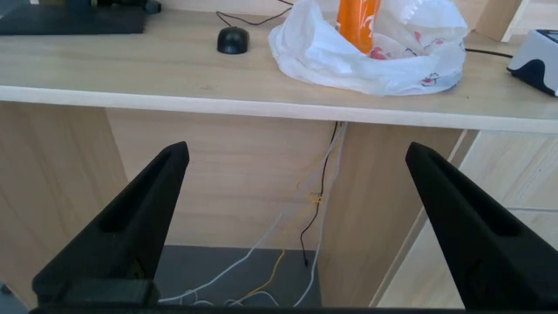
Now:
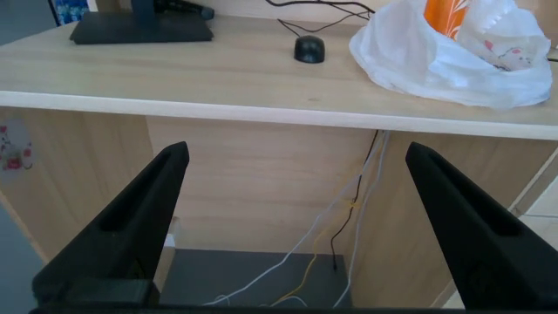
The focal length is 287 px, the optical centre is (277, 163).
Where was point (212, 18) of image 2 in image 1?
[159, 12]
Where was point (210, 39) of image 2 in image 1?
[142, 31]
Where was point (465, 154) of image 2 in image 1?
[397, 146]
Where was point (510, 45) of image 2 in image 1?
[435, 36]
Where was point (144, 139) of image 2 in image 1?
[104, 132]
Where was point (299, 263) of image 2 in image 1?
[266, 259]
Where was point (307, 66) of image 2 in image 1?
[229, 57]
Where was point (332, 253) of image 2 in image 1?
[302, 248]
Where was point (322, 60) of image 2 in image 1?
[244, 51]
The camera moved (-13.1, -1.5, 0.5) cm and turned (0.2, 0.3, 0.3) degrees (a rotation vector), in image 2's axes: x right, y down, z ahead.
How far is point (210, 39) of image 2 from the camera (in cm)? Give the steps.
Match in image 1: (142, 31)
Lens distortion: small
Without the rotation = (142, 31) rotated by (-0.2, -0.3, -0.3) degrees = (140, 33)
Disparity in x = 140 − 210 = -70 px
Pixels from centre = 140 − 277 = -137 px
Depth = (focal length × move right − pixels from centre × move ahead) / disparity = (287 × (-13.1) − (-137) × 0.5) / (-70) = (-3759.7 − (-68.5)) / (-70) = -3691.2 / (-70) = 52.7 cm
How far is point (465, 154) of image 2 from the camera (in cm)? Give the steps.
Match in image 1: (397, 146)
Lens distortion: small
Without the rotation = (397, 146) rotated by (-0.2, -0.3, -0.3) degrees = (395, 146)
Disparity in x = 395 − 465 = -70 px
Pixels from centre = 395 − 277 = 118 px
Depth = (focal length × move right − pixels from centre × move ahead) / disparity = (287 × (-13.1) − 118 × 0.5) / (-70) = (-3759.7 − 59) / (-70) = -3818.7 / (-70) = 54.6 cm
